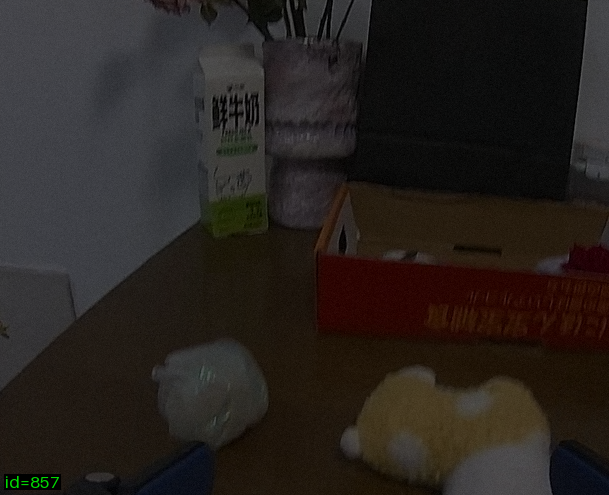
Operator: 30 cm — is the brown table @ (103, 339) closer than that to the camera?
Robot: no
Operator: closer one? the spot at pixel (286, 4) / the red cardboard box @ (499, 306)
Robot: the red cardboard box @ (499, 306)
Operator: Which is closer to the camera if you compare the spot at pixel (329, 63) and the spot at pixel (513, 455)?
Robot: the spot at pixel (513, 455)
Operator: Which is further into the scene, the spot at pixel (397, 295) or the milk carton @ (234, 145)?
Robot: the milk carton @ (234, 145)
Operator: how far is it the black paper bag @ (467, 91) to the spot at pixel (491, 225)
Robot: 16.3 cm
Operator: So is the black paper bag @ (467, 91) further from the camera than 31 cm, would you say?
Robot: yes
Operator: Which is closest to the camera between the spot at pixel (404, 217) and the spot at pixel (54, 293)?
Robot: the spot at pixel (404, 217)
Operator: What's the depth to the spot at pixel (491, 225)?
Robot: 59.8 cm
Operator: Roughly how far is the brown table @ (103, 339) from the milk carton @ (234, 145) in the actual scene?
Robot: 29.2 cm
